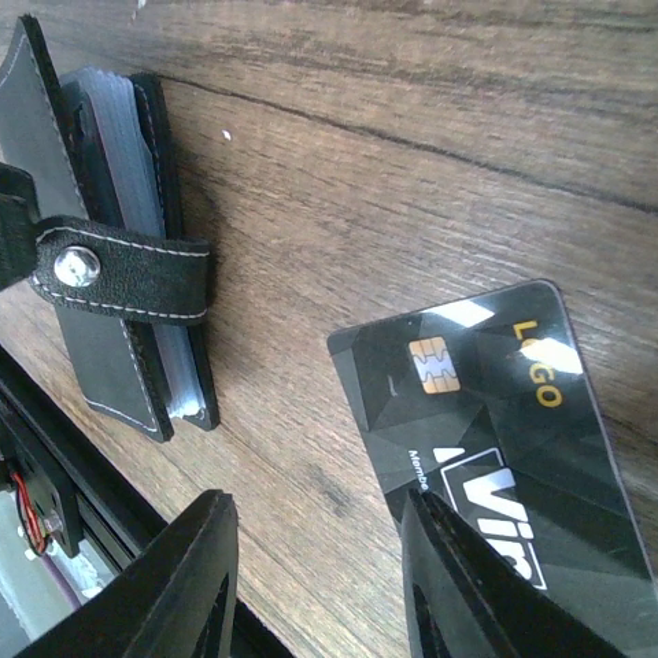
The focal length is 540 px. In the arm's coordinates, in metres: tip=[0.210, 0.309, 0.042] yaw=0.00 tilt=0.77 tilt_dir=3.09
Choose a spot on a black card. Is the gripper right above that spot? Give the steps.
Black card: at (470, 396)
Spot straight below the gripper: (415, 451)
Offset right in the image ≈ 0.011 m
Offset up in the image ≈ 0.018 m
Image right, in the arm's axes = (cos(yaw), sin(yaw)) = (cos(0.00), sin(0.00)) = (1.000, 0.000)
Image up, in the arm's axes = (-sin(yaw), cos(yaw)) = (0.000, 1.000)
Move = offset right × image right + offset up × image up = 0.011 × (1.000, 0.000) + 0.018 × (0.000, 1.000) = (0.011, 0.018) m
New position = tip + move = (0.210, 0.309) + (0.011, 0.018) = (0.221, 0.327) m
Length of the move = √(0.011² + 0.018²) = 0.021 m
Lined up (within 0.02 m)? 0.021 ≥ 0.02, so no
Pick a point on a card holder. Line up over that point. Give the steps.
Card holder: at (111, 318)
Spot straight below the gripper: (415, 451)
Offset right in the image ≈ -0.076 m
Offset up in the image ≈ 0.017 m
Image right, in the arm's axes = (cos(yaw), sin(yaw)) = (cos(0.00), sin(0.00)) = (1.000, 0.000)
Image up, in the arm's axes = (-sin(yaw), cos(yaw)) = (0.000, 1.000)
Move = offset right × image right + offset up × image up = -0.076 × (1.000, 0.000) + 0.017 × (0.000, 1.000) = (-0.076, 0.017) m
New position = tip + move = (0.210, 0.309) + (-0.076, 0.017) = (0.134, 0.326) m
Length of the move = √((-0.076)² + 0.017²) = 0.078 m
Lined up already (within 0.02 m)? 0.078 ≥ 0.02, so no
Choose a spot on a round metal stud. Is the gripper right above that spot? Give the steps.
Round metal stud: at (77, 266)
Spot straight below the gripper: (415, 451)
Offset right in the image ≈ -0.067 m
Offset up in the image ≈ 0.035 m
Image right, in the arm's axes = (cos(yaw), sin(yaw)) = (cos(0.00), sin(0.00)) = (1.000, 0.000)
Image up, in the arm's axes = (-sin(yaw), cos(yaw)) = (0.000, 1.000)
Move = offset right × image right + offset up × image up = -0.067 × (1.000, 0.000) + 0.035 × (0.000, 1.000) = (-0.067, 0.035) m
New position = tip + move = (0.210, 0.309) + (-0.067, 0.035) = (0.143, 0.344) m
Length of the move = √((-0.067)² + 0.035²) = 0.076 m
Lined up (within 0.02 m)? 0.076 ≥ 0.02, so no
